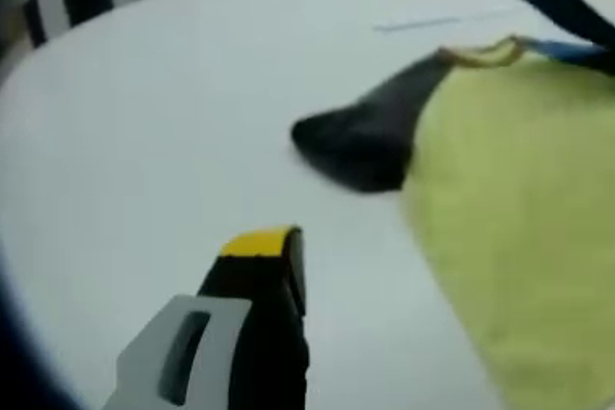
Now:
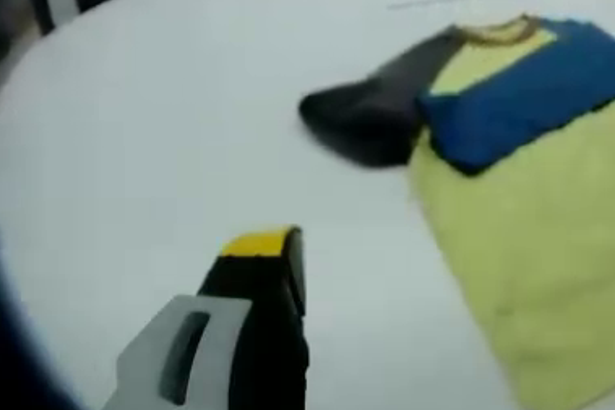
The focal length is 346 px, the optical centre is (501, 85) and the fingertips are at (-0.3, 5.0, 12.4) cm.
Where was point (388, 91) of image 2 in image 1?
[379, 115]
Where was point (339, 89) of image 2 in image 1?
[331, 114]
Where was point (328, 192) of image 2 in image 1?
[322, 216]
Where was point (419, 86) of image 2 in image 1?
[410, 110]
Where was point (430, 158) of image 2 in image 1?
[422, 183]
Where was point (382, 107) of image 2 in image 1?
[373, 131]
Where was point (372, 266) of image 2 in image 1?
[367, 290]
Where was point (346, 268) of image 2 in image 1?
[342, 291]
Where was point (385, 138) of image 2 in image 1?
[376, 161]
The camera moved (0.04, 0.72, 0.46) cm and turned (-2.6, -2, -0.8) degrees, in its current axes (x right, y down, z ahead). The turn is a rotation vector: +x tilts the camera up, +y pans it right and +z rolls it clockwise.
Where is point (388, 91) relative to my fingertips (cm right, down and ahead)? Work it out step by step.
Match in image 1: (379, 115)
Lens distortion: small
Corrected for the turn = (379, 115) rotated by (2.6, 2, 0.8) degrees = (392, 97)
Parallax in y = 97 - 91 = 6 px, too small to triangulate
Depth by eye: about 29.9 cm
Right of the camera: about -10.2 cm
Down from the camera: about 0.5 cm
From the fingertips = (right, down, depth) - fingertips = (-10.2, 0.5, 29.9) - (-0.3, 5.0, 12.4) = (-9.9, -4.5, 17.5) cm
Would closing now pinch that exact spot? no
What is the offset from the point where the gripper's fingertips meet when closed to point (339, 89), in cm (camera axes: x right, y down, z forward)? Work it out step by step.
Match in image 1: (331, 114)
Lens distortion: too large to triangulate
Depth by eye: about 30.1 cm
Right of the camera: about -15.3 cm
Down from the camera: about 0.4 cm
From the fingertips = (right, down, depth) - fingertips = (-15.3, 0.4, 30.1) - (-0.3, 5.0, 12.4) = (-15.0, -4.6, 17.7) cm
Would closing now pinch that exact spot? no
